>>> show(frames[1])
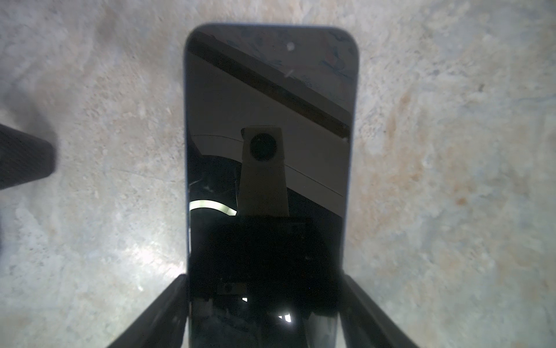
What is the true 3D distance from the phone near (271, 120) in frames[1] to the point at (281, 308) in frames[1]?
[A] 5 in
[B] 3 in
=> [B]
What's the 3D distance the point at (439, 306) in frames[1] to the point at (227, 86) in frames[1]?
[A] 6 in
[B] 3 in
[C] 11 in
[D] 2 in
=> [A]
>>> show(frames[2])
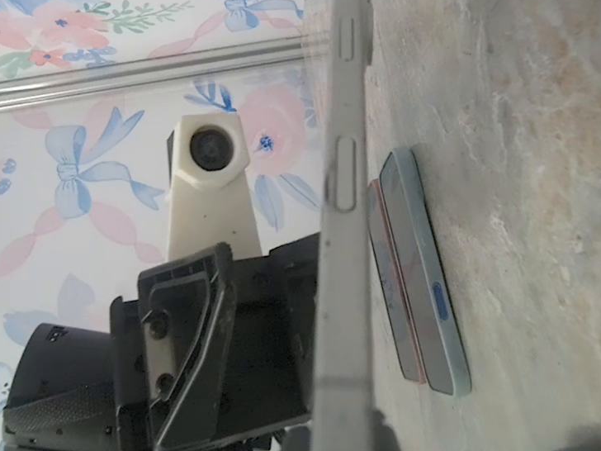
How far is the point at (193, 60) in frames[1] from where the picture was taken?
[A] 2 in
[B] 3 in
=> [B]
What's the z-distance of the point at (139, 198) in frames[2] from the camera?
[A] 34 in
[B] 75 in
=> [A]
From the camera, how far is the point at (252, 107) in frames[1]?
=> 3 in
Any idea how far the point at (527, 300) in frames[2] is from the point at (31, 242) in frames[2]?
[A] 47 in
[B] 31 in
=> [B]
